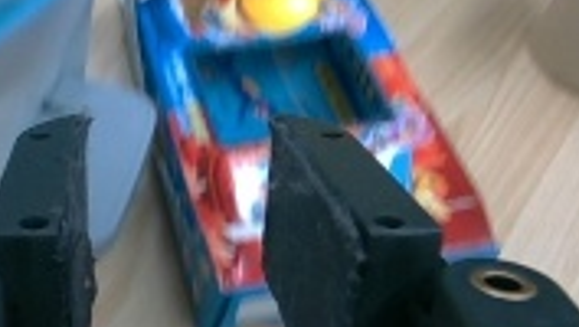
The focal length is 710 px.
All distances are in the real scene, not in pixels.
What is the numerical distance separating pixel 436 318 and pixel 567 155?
0.906 ft

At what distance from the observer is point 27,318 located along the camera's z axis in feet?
0.253

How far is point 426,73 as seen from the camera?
1.148 ft

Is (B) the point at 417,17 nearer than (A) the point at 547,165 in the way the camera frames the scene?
No

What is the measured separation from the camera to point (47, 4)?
0.449 ft

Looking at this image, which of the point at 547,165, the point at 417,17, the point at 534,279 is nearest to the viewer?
the point at 534,279

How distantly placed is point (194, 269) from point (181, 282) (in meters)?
0.020

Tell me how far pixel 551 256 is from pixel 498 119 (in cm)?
7.2

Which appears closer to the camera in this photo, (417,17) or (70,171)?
(70,171)

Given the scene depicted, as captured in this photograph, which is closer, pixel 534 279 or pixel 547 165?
pixel 534 279

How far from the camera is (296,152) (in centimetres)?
10.5

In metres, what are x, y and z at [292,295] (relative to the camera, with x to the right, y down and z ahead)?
(0.000, 0.020, 0.106)

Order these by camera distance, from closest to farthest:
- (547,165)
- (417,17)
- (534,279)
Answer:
(534,279) < (547,165) < (417,17)

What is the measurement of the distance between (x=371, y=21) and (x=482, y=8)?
129 mm

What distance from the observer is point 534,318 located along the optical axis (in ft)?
0.247

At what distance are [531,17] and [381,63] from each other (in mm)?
160

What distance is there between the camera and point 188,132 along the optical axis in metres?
0.235

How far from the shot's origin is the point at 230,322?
218 millimetres

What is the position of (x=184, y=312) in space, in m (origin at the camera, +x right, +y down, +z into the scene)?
(-0.036, 0.050, 0.237)

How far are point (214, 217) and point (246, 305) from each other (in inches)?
1.10

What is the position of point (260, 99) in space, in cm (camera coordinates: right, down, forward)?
(-1.4, -2.7, 30.4)

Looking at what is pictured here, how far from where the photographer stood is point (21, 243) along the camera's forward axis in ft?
0.245

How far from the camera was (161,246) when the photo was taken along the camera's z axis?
0.819 ft
